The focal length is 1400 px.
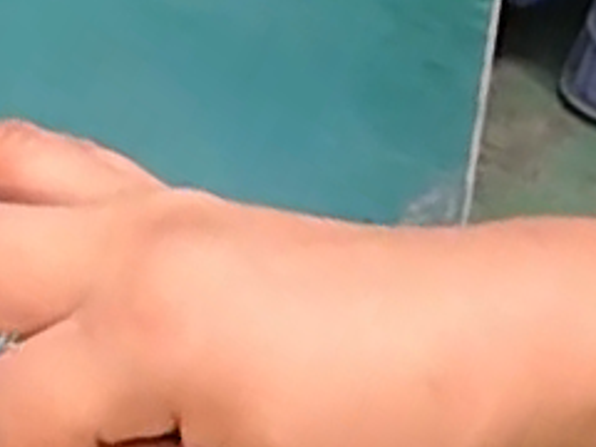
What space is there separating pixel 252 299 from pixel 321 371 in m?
0.017

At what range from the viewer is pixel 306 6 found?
394 millimetres

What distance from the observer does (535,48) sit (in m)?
1.373

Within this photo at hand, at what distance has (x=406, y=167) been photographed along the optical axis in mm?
360

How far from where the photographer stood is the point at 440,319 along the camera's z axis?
0.253 m

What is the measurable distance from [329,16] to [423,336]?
16.3cm

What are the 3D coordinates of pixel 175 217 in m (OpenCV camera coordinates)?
(-0.022, -0.001, 0.252)

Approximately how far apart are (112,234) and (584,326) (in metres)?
0.086

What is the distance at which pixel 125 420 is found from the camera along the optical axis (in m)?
0.238

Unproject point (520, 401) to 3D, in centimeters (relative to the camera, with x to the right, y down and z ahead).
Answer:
(3.8, 3.0, 25.2)

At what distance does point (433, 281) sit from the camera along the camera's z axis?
26.0cm

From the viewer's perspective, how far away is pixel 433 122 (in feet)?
1.227

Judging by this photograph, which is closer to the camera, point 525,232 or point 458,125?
point 525,232

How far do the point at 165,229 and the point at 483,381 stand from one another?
0.199 ft

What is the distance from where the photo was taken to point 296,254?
24.9 cm

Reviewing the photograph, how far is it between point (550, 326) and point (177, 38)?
0.159 meters

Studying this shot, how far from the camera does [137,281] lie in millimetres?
241

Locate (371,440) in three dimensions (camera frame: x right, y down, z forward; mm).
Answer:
(12, 36, 243)

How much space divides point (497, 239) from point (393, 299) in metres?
0.035
